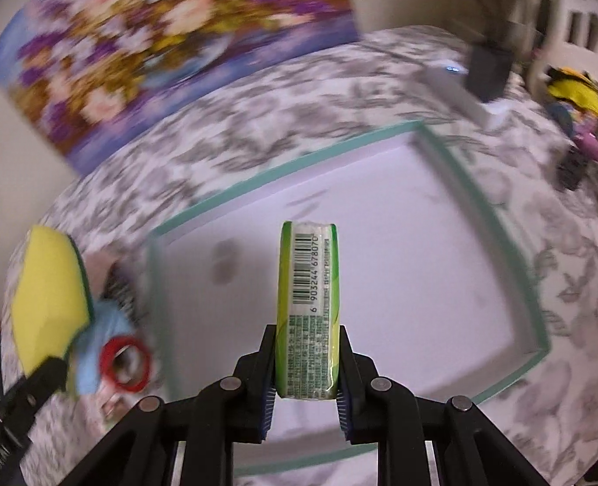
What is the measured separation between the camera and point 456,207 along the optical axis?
0.675ft

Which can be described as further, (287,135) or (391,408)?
(287,135)

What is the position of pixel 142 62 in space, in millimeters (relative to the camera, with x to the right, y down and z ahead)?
(-242, -288, 297)

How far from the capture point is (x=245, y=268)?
0.755 feet

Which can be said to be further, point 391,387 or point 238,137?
point 238,137

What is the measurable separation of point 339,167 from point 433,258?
0.396 feet

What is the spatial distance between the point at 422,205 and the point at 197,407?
21.9 centimetres

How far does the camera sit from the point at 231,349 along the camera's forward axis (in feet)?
0.67

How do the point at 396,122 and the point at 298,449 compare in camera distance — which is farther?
the point at 396,122

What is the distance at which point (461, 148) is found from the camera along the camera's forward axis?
0.23 metres

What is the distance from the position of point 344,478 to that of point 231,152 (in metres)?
0.34

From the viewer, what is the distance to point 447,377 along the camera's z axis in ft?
0.51

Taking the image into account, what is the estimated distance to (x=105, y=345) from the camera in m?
0.19

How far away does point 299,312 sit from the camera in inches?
3.28

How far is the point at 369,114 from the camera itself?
0.900 ft

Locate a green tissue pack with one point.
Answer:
(308,307)

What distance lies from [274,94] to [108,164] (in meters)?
0.33

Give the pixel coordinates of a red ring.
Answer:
[125,365]

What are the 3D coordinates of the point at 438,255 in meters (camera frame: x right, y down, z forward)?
(0.111, 0.008, 0.194)
